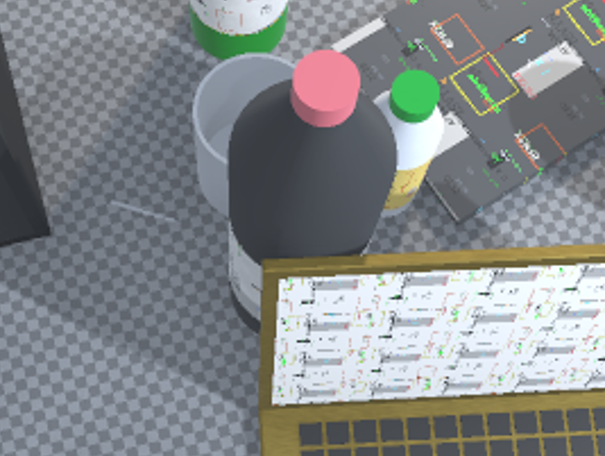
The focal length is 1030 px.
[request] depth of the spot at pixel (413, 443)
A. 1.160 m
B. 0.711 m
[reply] B.
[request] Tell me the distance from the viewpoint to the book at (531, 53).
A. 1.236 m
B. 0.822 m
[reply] B.
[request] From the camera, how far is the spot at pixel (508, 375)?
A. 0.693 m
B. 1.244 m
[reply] A.
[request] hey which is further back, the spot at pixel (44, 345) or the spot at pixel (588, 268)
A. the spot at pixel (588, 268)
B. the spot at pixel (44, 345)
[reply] B.
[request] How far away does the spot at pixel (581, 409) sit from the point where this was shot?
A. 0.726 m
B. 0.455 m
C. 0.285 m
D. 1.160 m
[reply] A.
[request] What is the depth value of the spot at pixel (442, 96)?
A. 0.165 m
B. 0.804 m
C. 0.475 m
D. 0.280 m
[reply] B.
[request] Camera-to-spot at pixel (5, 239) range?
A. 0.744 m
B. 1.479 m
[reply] A.
